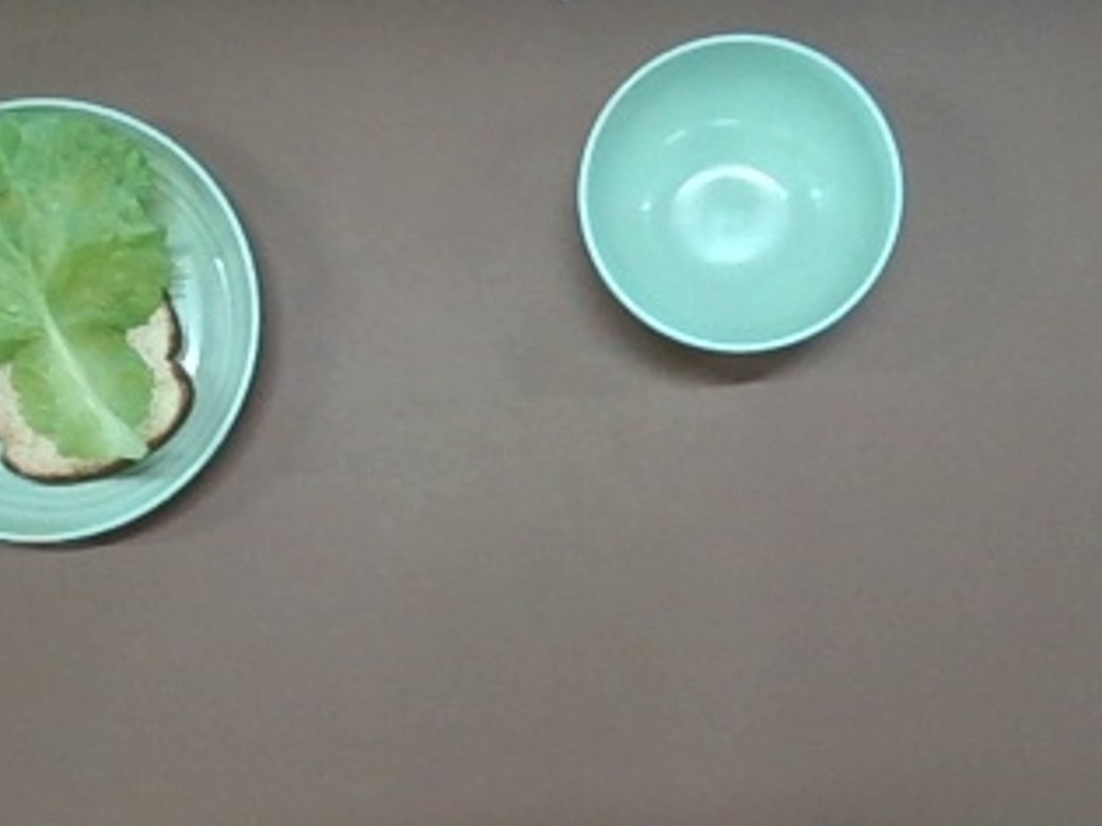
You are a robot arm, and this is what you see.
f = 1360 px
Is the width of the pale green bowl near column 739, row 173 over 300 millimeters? no
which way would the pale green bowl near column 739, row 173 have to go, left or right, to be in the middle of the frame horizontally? left
